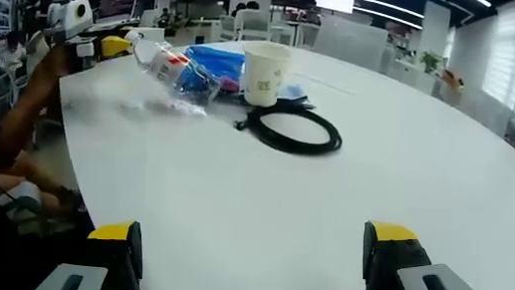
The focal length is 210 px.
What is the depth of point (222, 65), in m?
0.375
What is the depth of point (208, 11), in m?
4.716
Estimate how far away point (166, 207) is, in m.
0.168
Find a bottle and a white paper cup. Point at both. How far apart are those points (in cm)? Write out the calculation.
Bottle: at (183, 77), depth ≈ 29.4 cm
White paper cup: at (267, 58), depth ≈ 27.4 cm
Offset across the image ≈ 12.2 cm
Depth offset = 29.4 - 27.4 = 2.0 cm
Total distance = √(offset across the image² + depth offset²) = √(12.2² + 2.0²) = 12.4 cm
